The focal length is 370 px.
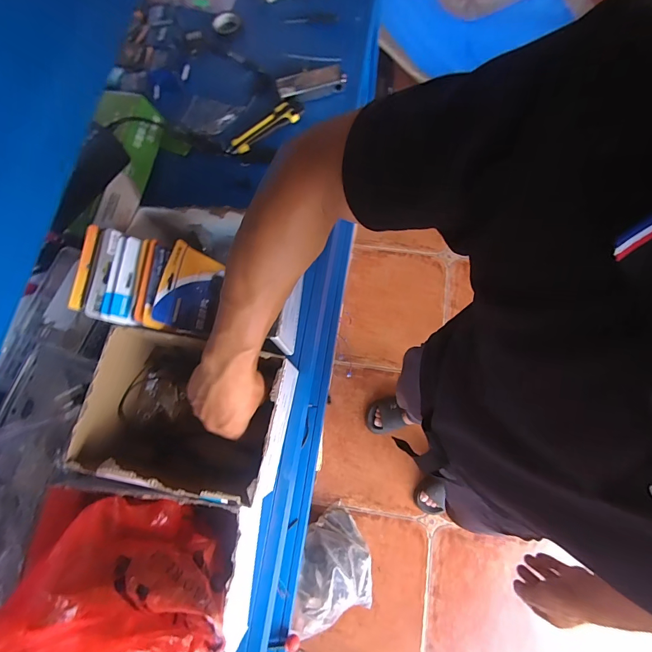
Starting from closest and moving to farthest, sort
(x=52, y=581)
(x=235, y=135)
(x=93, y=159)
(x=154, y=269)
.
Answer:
(x=52, y=581) < (x=154, y=269) < (x=93, y=159) < (x=235, y=135)

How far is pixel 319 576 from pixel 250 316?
101.6cm

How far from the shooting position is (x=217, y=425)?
0.41 metres

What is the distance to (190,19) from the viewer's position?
68.9 cm

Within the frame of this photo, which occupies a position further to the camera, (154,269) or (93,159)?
(93,159)

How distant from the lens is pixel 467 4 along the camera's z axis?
1.28 meters

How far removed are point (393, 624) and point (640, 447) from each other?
1320 millimetres

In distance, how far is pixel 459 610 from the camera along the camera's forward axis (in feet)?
3.77

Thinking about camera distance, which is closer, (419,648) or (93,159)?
(93,159)

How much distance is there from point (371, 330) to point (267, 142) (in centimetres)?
87.8

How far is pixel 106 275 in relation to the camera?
0.43 metres

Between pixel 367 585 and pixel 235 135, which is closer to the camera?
pixel 235 135

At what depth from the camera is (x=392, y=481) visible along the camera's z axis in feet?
4.11

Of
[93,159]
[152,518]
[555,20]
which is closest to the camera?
[152,518]

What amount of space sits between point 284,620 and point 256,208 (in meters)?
0.92

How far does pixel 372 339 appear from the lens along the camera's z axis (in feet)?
4.54

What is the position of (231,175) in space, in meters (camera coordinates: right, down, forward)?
(-0.159, -0.253, 0.621)

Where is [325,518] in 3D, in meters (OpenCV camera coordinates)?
(-0.002, 0.622, 1.183)

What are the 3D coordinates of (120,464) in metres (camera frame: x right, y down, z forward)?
(-0.222, 0.150, 0.400)

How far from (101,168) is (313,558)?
3.512 feet

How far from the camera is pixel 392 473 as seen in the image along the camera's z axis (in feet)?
4.14

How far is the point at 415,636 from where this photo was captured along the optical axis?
1.15 metres

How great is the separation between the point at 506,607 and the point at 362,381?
0.83 meters
